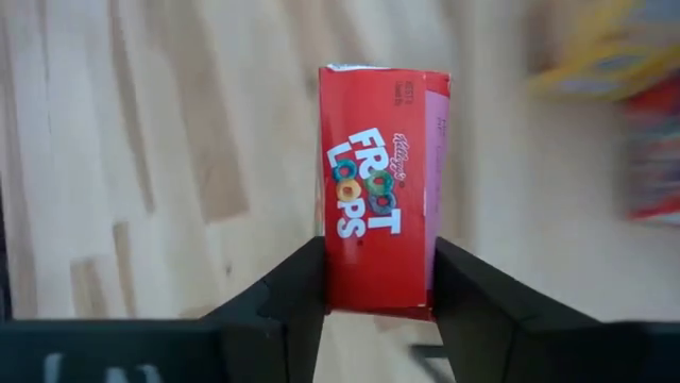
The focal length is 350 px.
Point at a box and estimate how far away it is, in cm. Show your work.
Position in the image: (384, 104)
Opposite edges: (370, 311), (385, 68)
Size in the image = sqrt((385 - 370)**2 + (311 - 68)**2) = 243 px
True size ~ 6.4 cm
Depth = focal length * true size / size in the image = 350 * 6.4 / 243 = 9.2 cm
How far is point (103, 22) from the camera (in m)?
0.370
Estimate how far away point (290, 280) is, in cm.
7.4
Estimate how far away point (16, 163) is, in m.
0.333
